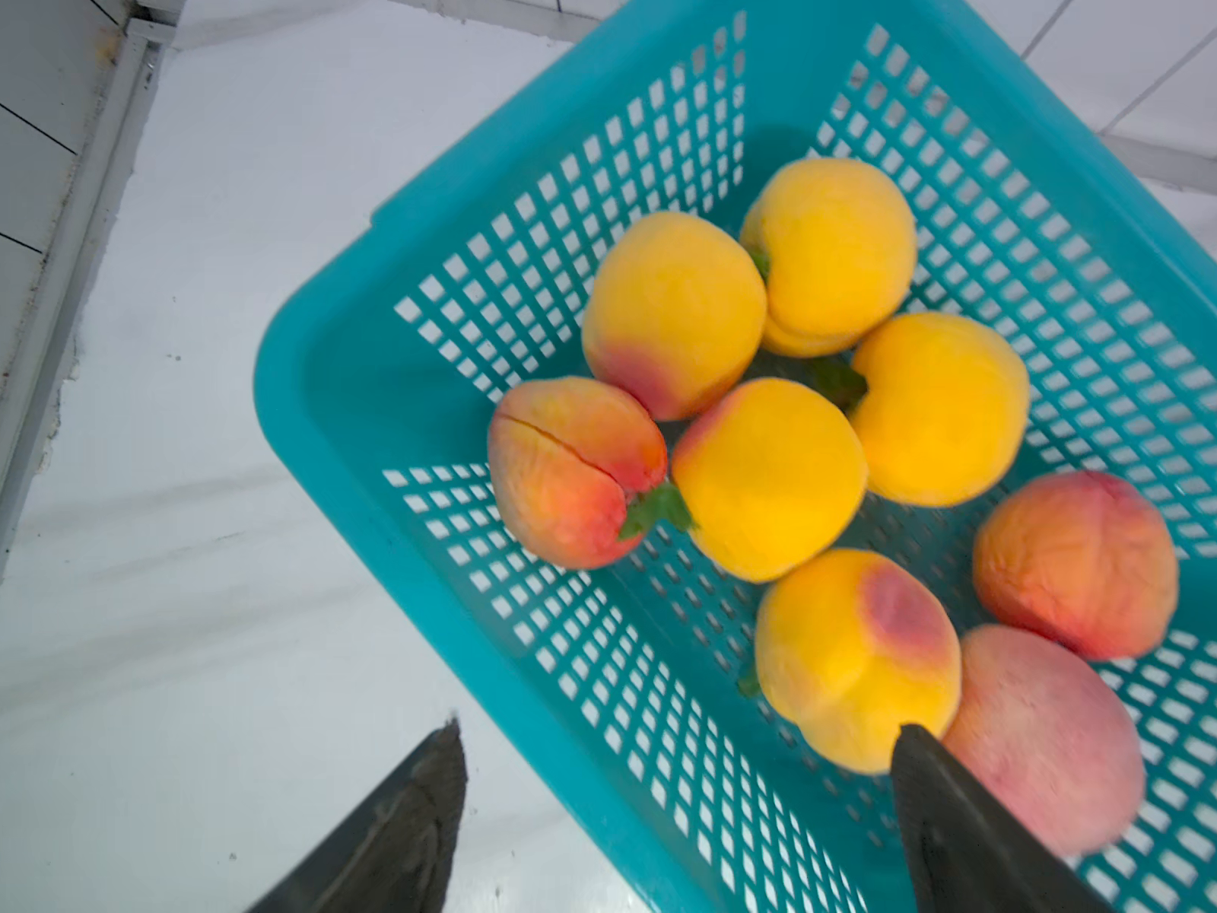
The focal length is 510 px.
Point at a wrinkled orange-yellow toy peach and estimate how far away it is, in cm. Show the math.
Pixel: (858, 660)
Edge pixels: (794, 722), (928, 590)
Span in the image = sqrt((928 - 794)**2 + (722 - 590)**2) = 188 px
Physical span ~ 7.0 cm
Depth = focal length * physical span / span in the image = 510 * 7.0 / 188 = 19.0 cm
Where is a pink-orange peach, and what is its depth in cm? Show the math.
Pixel: (579, 451)
Edge pixels: (492, 482), (667, 463)
Span in the image = sqrt((667 - 492)**2 + (482 - 463)**2) = 176 px
Physical span ~ 6.6 cm
Depth = focal length * physical span / span in the image = 510 * 6.6 / 176 = 19.1 cm
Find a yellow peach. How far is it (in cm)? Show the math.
Pixel: (675, 309)
Edge pixels: (602, 263), (746, 366)
Span in the image = sqrt((746 - 602)**2 + (366 - 263)**2) = 177 px
Physical span ~ 6.7 cm
Depth = focal length * physical span / span in the image = 510 * 6.7 / 177 = 19.3 cm
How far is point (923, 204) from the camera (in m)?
0.222
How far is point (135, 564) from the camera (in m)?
0.240
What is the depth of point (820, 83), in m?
0.218
